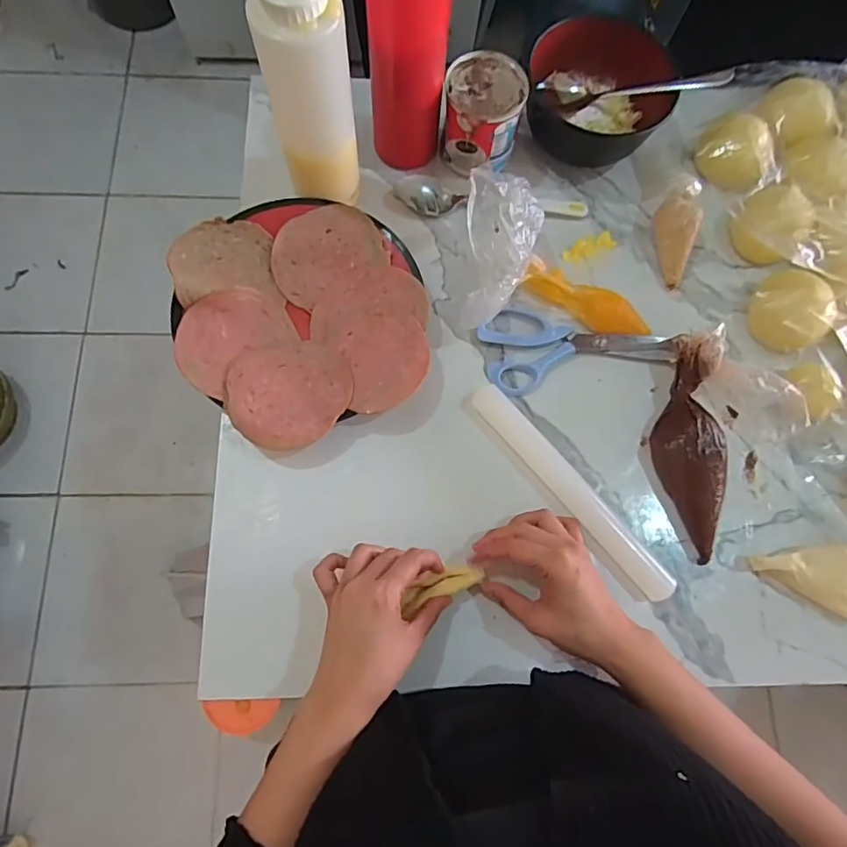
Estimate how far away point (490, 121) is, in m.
0.475
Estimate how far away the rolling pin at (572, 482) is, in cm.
46.5
